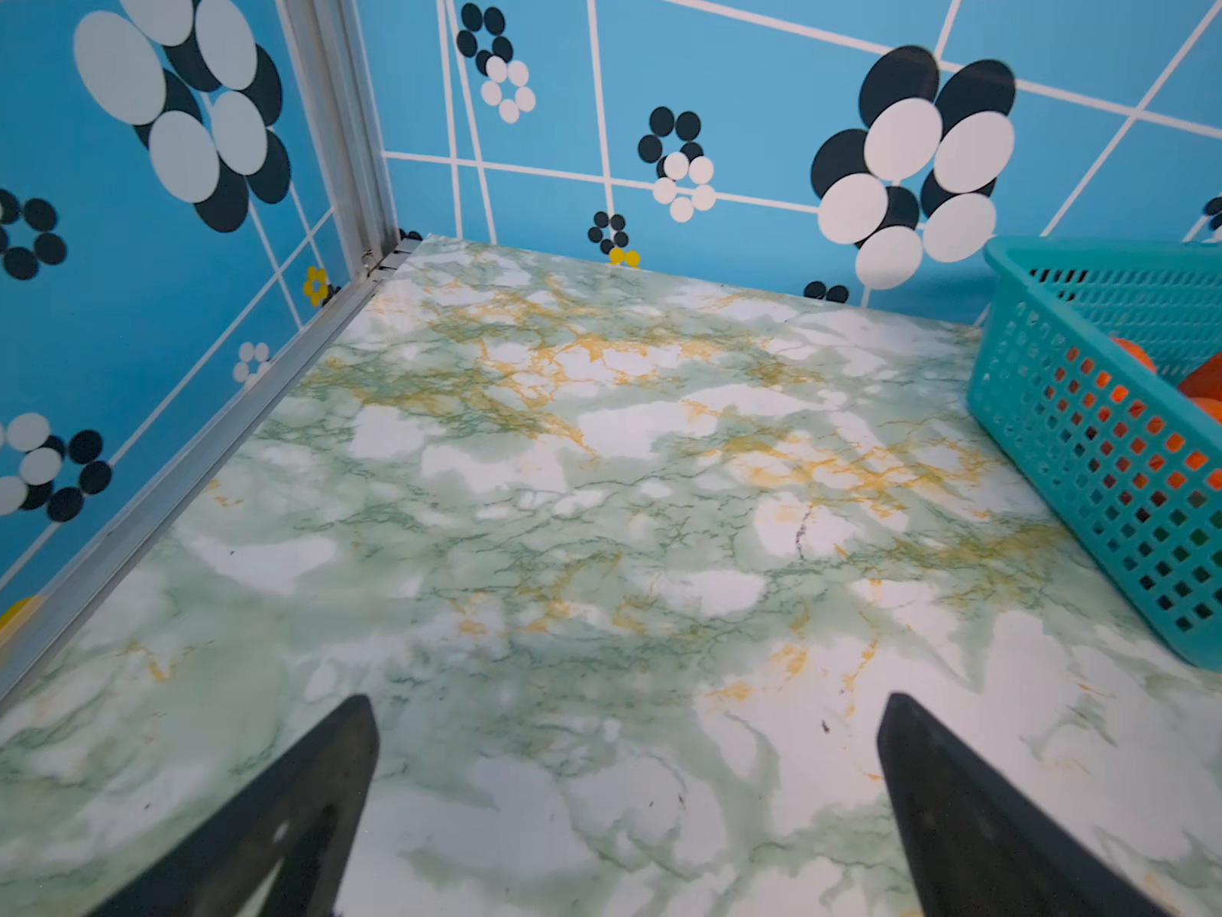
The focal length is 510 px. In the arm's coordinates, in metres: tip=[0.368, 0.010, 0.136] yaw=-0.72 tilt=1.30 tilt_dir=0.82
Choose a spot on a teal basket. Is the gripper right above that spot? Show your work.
Teal basket: pixel (1201, 529)
Where the gripper would land: (580, 869)
Error right in the image: about 0.286 m
Error up in the image: about 0.112 m
Image right, in the arm's axes = (cos(yaw), sin(yaw)) = (cos(-0.72), sin(-0.72)) = (0.752, -0.659)
Image up, in the arm's axes = (-sin(yaw), cos(yaw)) = (0.659, 0.752)
Move = error right * image right + error up * image up = 0.286 * (0.752, -0.659) + 0.112 * (0.659, 0.752) = (0.289, -0.104) m
Goal = tip + move = (0.368, 0.010) + (0.289, -0.104) = (0.657, -0.094) m
Length of the move = sqrt(0.289^2 + (-0.104)^2) = 0.307 m
Lined up (within 0.02 m)? 0.307 >= 0.02, so no
